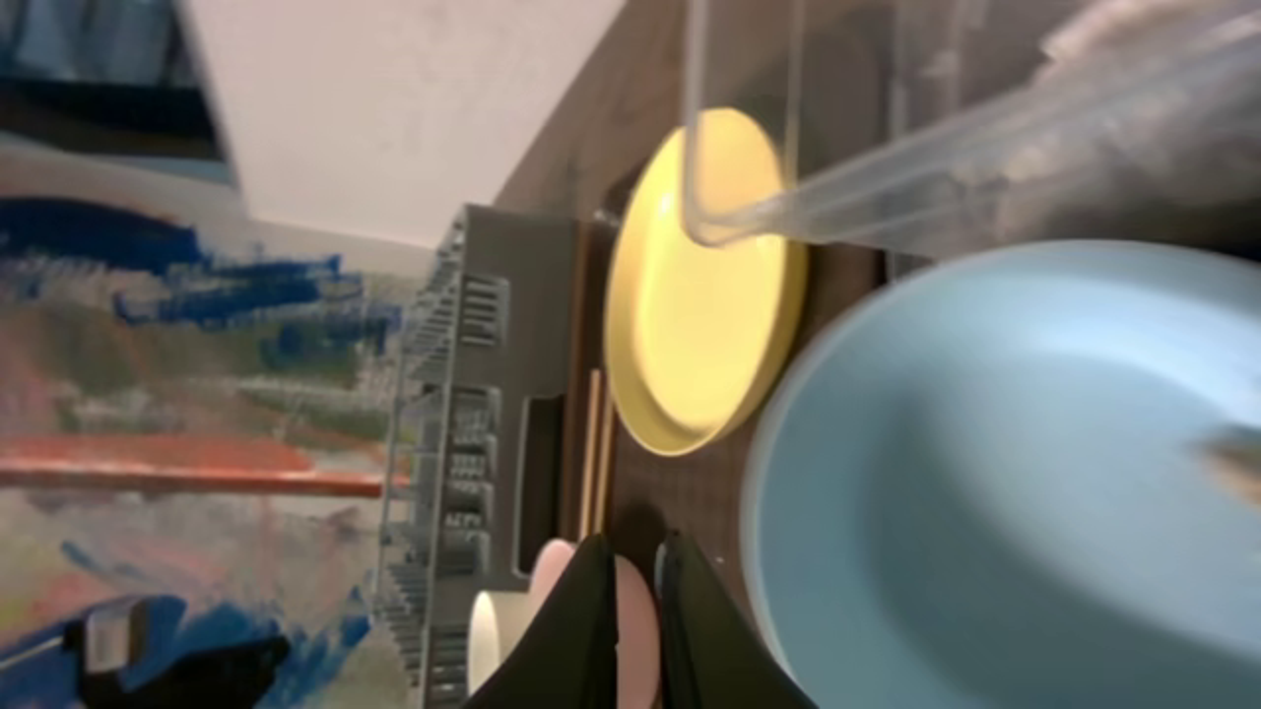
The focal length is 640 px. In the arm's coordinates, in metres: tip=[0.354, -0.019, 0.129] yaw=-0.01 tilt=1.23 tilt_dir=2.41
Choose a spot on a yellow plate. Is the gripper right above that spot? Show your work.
Yellow plate: pixel (702, 308)
Spot straight below the gripper: (1149, 560)
Offset right in the image ≈ -0.193 m
Offset up in the image ≈ 0.119 m
Image right, in the arm's axes = (cos(yaw), sin(yaw)) = (cos(-0.01), sin(-0.01)) = (1.000, -0.010)
Image up, in the arm's axes = (-sin(yaw), cos(yaw)) = (0.010, 1.000)
Move = offset right × image right + offset up × image up = -0.193 × (1.000, -0.010) + 0.119 × (0.010, 1.000) = (-0.192, 0.121) m
Target = tip + move = (0.354, -0.019) + (-0.192, 0.121) = (0.162, 0.102) m
Length of the move = √((-0.192)² + 0.121²) = 0.227 m
Lined up (within 0.02 m)? 0.227 ≥ 0.02, so no
